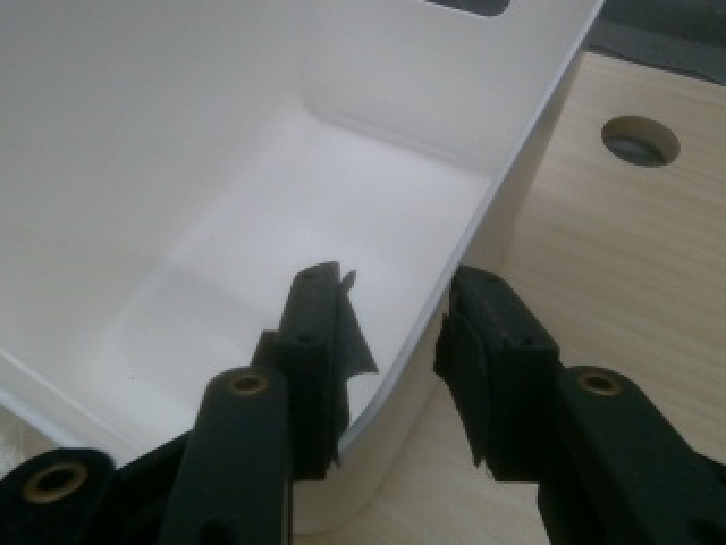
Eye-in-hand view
**Question:** Say which is more distant from the camera: the point at (x=128, y=346) or the point at (x=327, y=51).
**Answer:** The point at (x=327, y=51).

**Question:** What's the 3D distance the point at (x=175, y=191) to the point at (x=123, y=398)? Roughly is fine. Don't use digits.
**Answer:** Five inches.

**Question:** Distance of the point at (x=536, y=225) from the lens? Roughly is fine. Don't use digits.
**Answer:** Eleven inches.

**Question:** Measure how much further back the point at (x=602, y=153) is relative to the point at (x=175, y=191). Roughly is fine. Don't use digits.
**Answer:** Two inches.

**Question:** Which is closer to where the photo was taken from, the point at (x=330, y=55) or the point at (x=123, y=398)?
**Answer:** The point at (x=123, y=398).

**Question:** how far the point at (x=536, y=225) from the point at (x=327, y=51)
Roughly is fine. Don't use digits.
**Answer:** Seven inches.

**Question:** How distant is the point at (x=330, y=55) from the point at (x=128, y=346)? Roughly is fine. Don't use digits.
**Answer:** Eight inches.

